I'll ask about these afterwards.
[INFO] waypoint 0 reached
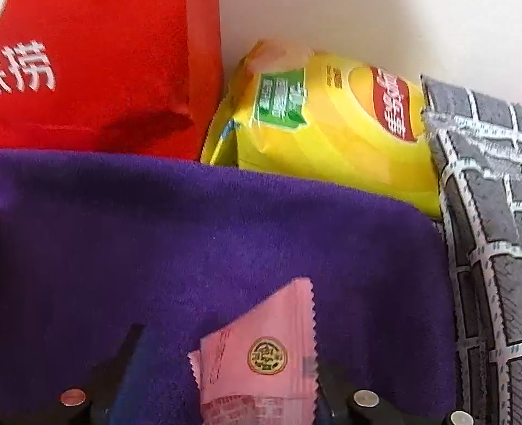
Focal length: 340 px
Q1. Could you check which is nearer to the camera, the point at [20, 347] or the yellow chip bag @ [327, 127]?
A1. the point at [20, 347]

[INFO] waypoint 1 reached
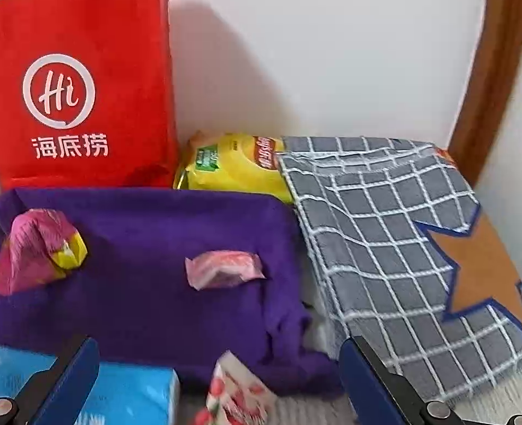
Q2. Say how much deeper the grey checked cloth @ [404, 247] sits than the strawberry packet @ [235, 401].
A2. roughly 6.2 inches

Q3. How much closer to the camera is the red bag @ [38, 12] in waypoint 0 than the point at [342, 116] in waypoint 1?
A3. 15.1 inches

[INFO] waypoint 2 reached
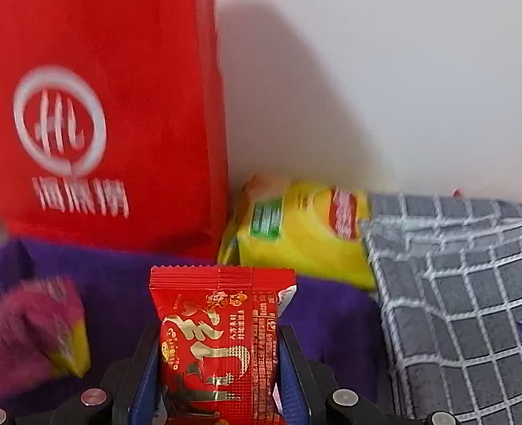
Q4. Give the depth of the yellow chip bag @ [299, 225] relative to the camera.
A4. roughly 11.6 inches

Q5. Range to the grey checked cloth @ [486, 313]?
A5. roughly 9.5 inches

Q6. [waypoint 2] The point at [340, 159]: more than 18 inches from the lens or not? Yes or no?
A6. no

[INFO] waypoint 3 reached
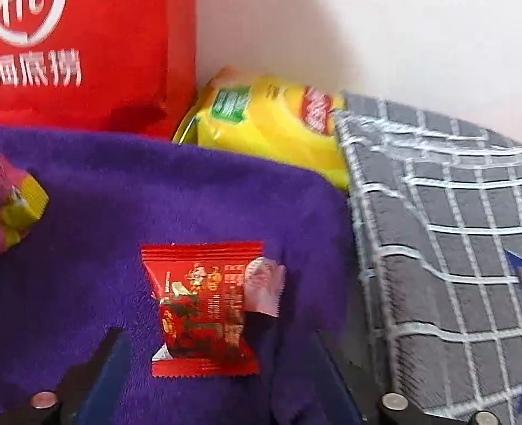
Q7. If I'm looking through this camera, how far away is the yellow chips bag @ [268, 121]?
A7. roughly 10.2 inches

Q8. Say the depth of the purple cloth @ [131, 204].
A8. roughly 9.0 inches

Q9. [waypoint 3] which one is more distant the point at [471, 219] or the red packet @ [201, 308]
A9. the point at [471, 219]

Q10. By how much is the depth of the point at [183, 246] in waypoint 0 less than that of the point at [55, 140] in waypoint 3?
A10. 2.6 inches

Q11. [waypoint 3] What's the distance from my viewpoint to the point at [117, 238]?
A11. roughly 8.2 inches

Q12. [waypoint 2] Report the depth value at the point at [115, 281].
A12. roughly 10.7 inches

